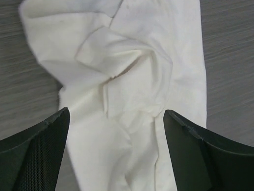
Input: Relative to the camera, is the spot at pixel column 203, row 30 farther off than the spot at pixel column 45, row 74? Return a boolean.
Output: True
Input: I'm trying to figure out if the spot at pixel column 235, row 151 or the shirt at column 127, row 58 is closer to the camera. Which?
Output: The spot at pixel column 235, row 151
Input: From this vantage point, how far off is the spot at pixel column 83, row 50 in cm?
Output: Approximately 26.6 centimeters
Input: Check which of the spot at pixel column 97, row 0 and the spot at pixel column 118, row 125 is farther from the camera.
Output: The spot at pixel column 118, row 125
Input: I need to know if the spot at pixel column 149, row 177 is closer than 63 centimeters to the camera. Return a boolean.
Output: True
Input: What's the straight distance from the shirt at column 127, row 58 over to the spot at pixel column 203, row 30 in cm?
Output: Approximately 14.1 centimeters
